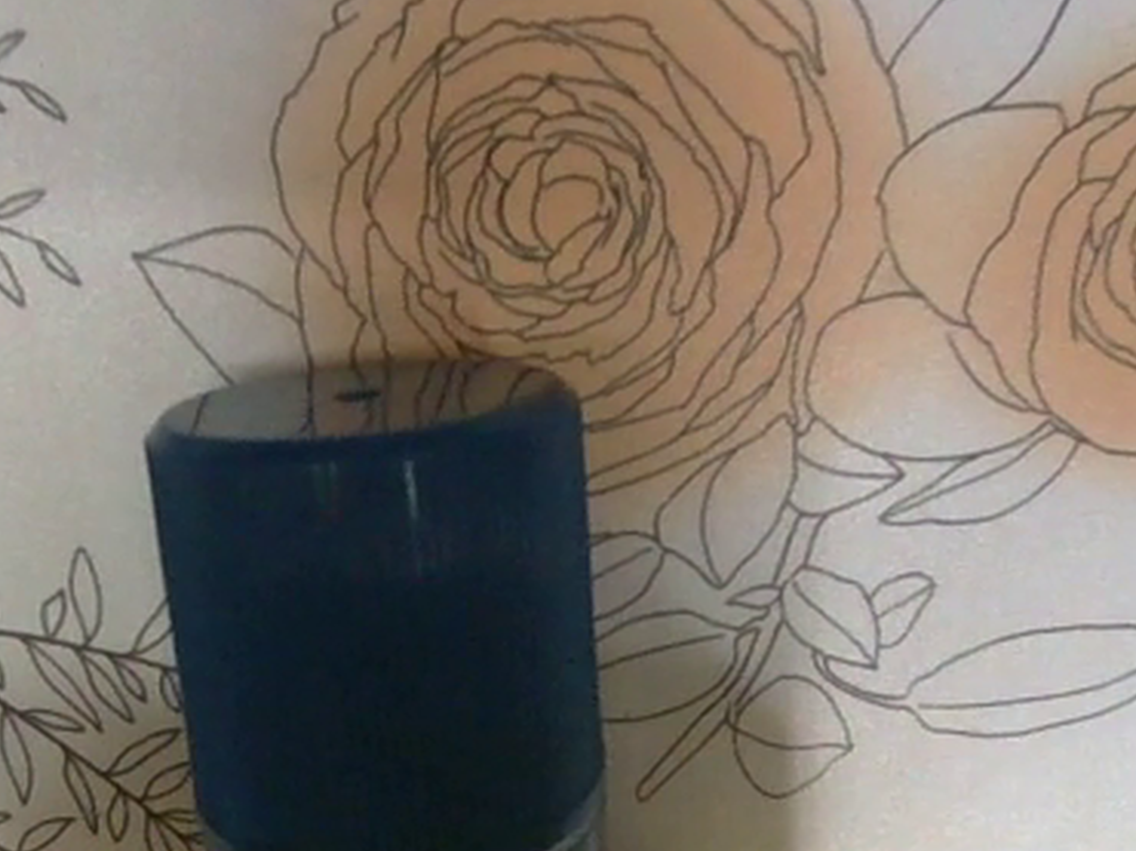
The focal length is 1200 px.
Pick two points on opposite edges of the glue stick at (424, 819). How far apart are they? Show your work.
Physical size ≈ 2.3 cm
Edge pixels: (204, 832), (596, 809)
Apparent size = sqrt((596 - 204)^2 + (832 - 809)^2) = 393 px
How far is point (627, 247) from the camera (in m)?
0.079
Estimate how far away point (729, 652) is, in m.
0.087
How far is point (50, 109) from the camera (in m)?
0.077
